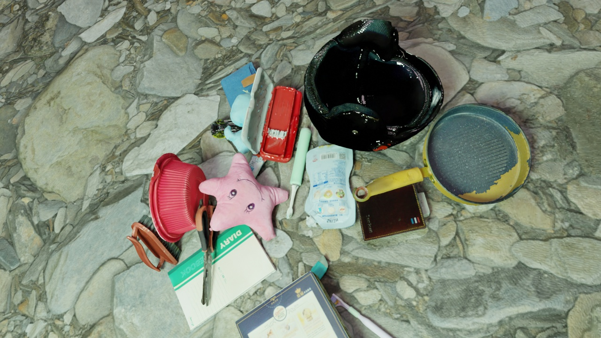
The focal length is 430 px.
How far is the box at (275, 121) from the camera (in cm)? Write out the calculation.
Opposite edges: (259, 67), (286, 162)
Physical size: about 23.0 cm
Size in the image = sqrt((286 - 259)^2 + (162 - 67)^2) = 99 px
Distance from the camera = focal length * physical size / size in the image = 430 * 23.0 / 99 = 99.9 cm
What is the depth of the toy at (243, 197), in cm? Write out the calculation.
Opposite edges: (200, 191), (288, 191)
Physical size: about 18.7 cm
Size in the image = 288 - 200 = 88 px
Distance from the camera = focal length * physical size / size in the image = 430 * 18.7 / 88 = 91.4 cm
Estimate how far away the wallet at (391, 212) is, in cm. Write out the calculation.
Opposite edges: (360, 222), (420, 206)
Physical size: about 12.2 cm
Size in the image = sqrt((420 - 360)^2 + (222 - 206)^2) = 62 px
Distance from the camera = focal length * physical size / size in the image = 430 * 12.2 / 62 = 84.6 cm
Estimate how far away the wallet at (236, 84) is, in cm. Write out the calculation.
Opposite edges: (223, 90), (256, 69)
Physical size: about 10.3 cm
Size in the image = sqrt((256 - 223)^2 + (90 - 69)^2) = 39 px
Distance from the camera = focal length * physical size / size in the image = 430 * 10.3 / 39 = 113.6 cm
